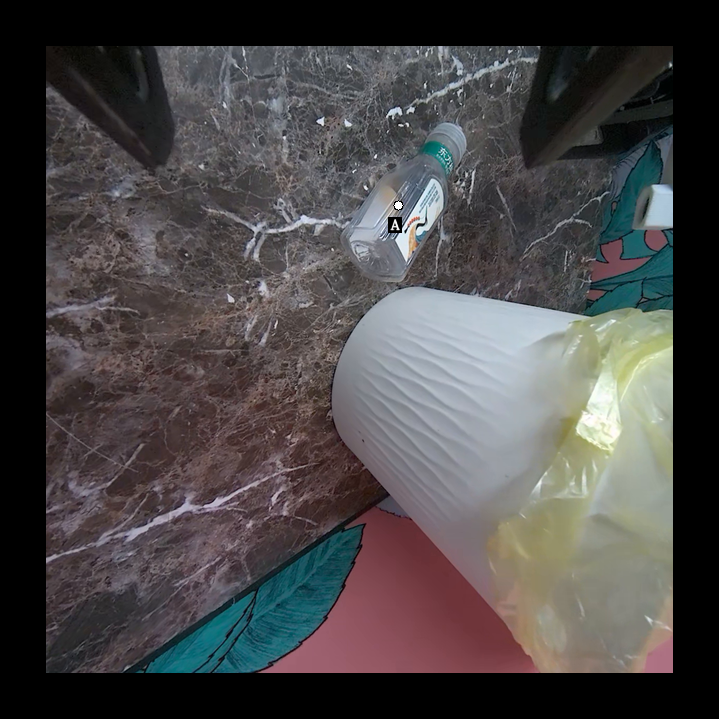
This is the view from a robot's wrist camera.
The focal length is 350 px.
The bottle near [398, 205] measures 7 cm across.
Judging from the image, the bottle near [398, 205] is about 17 cm long.
